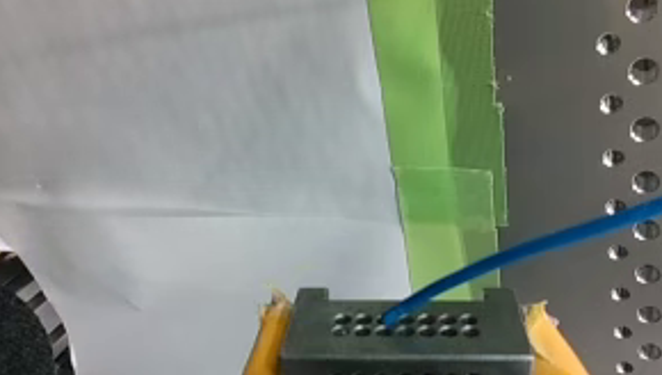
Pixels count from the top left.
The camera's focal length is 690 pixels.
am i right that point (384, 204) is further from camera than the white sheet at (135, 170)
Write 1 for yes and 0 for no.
0
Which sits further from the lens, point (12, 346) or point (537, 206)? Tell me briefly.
Point (12, 346), by depth.
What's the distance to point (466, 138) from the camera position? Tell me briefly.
Around 24.7 centimeters.
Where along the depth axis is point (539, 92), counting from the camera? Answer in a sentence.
I'd say 22.8 centimeters.
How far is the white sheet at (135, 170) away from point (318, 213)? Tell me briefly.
~10.1 centimeters
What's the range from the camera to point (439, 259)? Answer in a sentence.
Its depth is about 28.1 centimeters.
